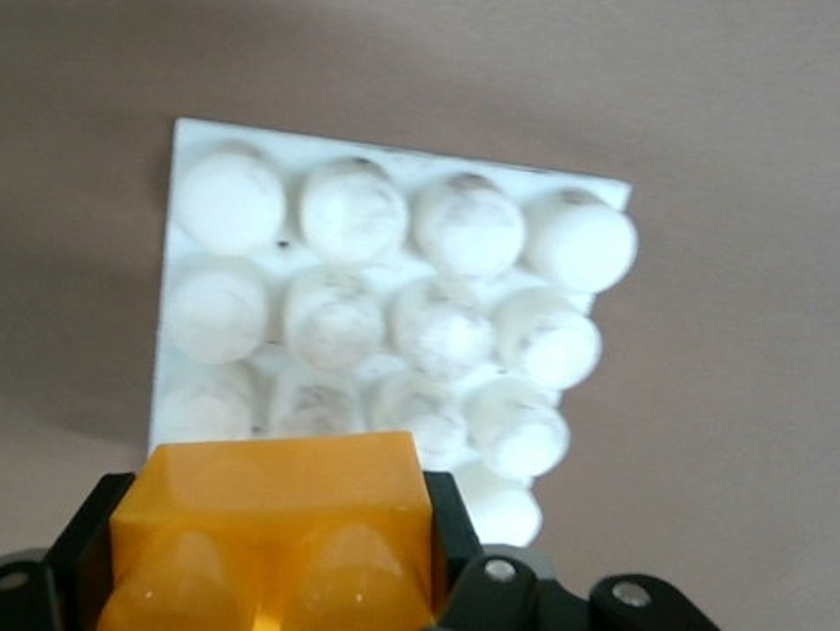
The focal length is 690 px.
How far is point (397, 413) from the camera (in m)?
0.20
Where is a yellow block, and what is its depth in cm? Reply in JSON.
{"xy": [272, 491], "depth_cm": 13.9}
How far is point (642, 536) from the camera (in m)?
0.25
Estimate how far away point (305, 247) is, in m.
0.19
